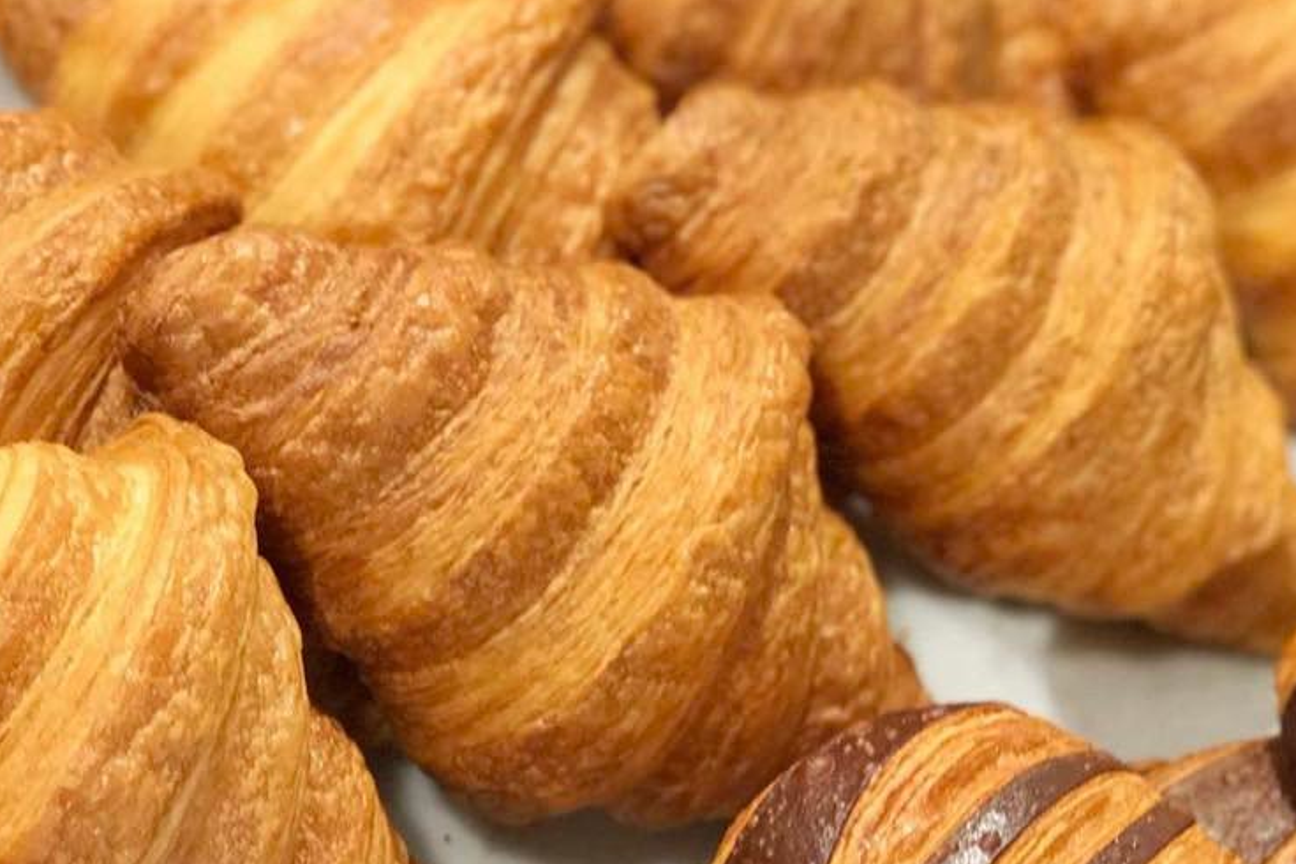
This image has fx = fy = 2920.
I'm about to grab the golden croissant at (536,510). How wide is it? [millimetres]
approximately 83 millimetres

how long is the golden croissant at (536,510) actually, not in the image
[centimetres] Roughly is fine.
approximately 13 centimetres

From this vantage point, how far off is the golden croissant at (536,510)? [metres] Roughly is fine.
approximately 0.47 metres

